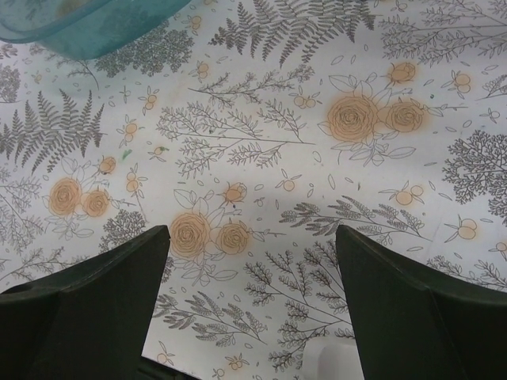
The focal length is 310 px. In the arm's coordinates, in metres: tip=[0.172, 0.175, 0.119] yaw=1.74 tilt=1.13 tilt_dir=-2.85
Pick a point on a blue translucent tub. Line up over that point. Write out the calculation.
Blue translucent tub: pixel (81, 29)
Where the gripper would land: (287, 248)
Error right in the picture ≈ -0.168 m
Error up in the picture ≈ 0.189 m
Picture right, in the arm's axes = (cos(yaw), sin(yaw)) = (cos(1.74), sin(1.74)) = (-0.168, 0.986)
Picture up, in the arm's axes = (-sin(yaw), cos(yaw)) = (-0.986, -0.168)
Move = error right × picture right + error up × picture up = -0.168 × (-0.168, 0.986) + 0.189 × (-0.986, -0.168) = (-0.158, -0.197) m
Target = tip + move = (0.172, 0.175) + (-0.158, -0.197) = (0.014, -0.022) m
Distance to move = √((-0.158)² + (-0.197)²) = 0.253 m
Already lined up (within 0.02 m)? 0.253 ≥ 0.02, so no
